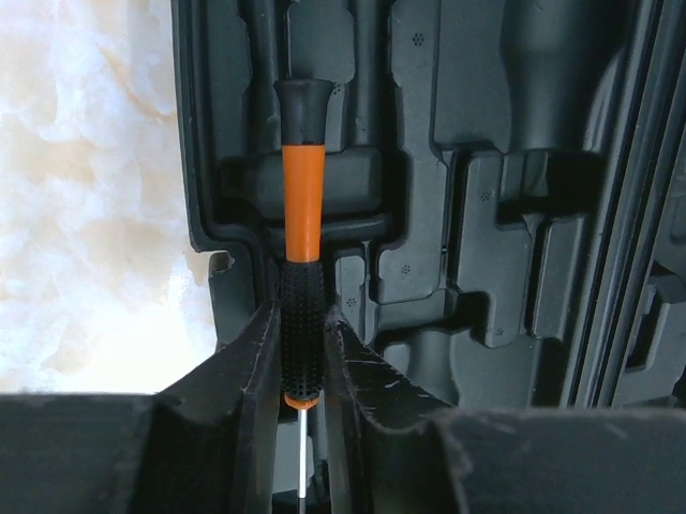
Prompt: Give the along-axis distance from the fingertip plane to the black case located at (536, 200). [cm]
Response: ~4.2 centimetres

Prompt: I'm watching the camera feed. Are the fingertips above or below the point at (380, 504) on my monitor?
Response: above

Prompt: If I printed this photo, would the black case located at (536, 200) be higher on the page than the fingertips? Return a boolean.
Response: true

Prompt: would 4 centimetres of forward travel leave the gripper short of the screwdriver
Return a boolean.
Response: false

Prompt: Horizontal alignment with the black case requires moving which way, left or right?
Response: right

